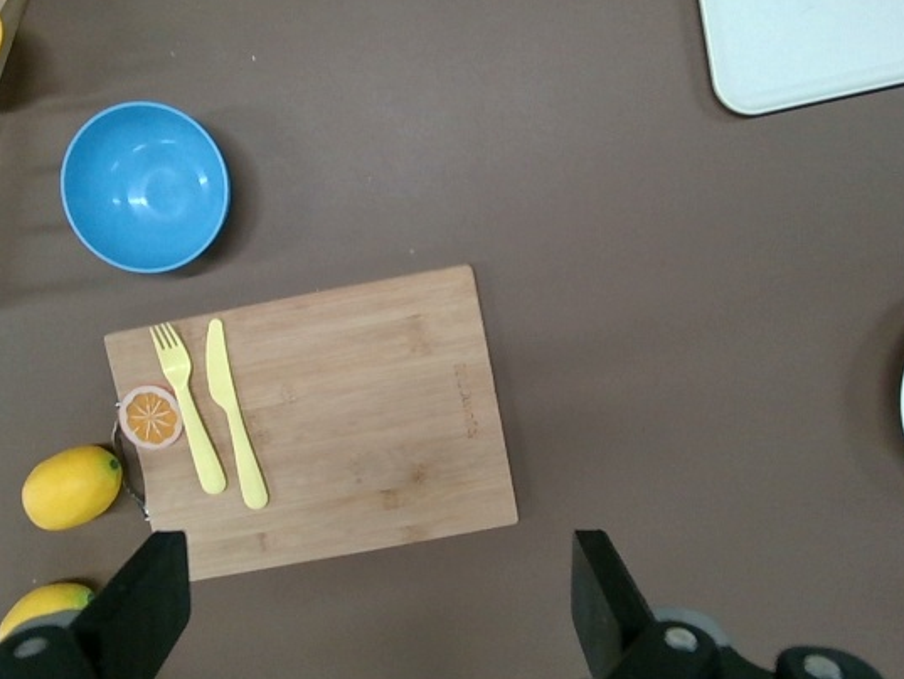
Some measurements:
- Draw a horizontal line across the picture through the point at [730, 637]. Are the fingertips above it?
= yes
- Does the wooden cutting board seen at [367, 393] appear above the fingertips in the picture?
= yes
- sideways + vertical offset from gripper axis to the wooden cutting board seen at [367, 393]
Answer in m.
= left 0.039 / down 0.058
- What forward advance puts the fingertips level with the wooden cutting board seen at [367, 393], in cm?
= 41.1
